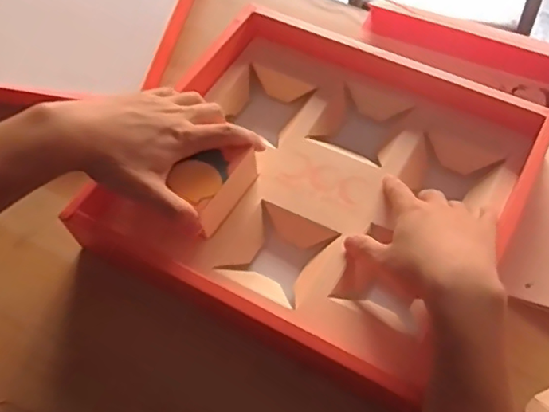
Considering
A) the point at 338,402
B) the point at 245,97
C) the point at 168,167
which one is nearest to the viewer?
the point at 338,402

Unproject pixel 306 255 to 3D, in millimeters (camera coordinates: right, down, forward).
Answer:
(30, 47, 544)

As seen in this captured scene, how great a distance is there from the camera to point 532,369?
48.1 centimetres

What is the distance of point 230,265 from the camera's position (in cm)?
53.0

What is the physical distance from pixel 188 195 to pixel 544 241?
1.084 feet

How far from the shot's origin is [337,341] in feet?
1.51

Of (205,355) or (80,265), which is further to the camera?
(80,265)

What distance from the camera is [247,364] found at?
1.558 feet

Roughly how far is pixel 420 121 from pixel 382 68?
2.79 inches

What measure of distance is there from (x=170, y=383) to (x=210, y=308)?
69 millimetres

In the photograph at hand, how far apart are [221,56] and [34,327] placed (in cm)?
33.8

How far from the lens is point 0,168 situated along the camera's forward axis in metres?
0.46

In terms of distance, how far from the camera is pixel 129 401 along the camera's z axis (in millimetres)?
480

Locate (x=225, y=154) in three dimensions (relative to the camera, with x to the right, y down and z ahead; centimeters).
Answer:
(-4.4, -4.6, 53.1)

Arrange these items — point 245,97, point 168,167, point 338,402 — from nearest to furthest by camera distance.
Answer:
1. point 338,402
2. point 168,167
3. point 245,97

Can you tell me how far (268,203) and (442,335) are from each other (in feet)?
0.77

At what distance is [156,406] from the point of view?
0.47 meters

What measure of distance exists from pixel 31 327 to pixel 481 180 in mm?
444

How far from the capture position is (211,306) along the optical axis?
0.50 meters

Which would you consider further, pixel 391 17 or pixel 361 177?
pixel 391 17

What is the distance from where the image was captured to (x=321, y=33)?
63.5 centimetres

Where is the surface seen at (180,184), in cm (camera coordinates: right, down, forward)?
(-8.1, -1.9, 51.4)
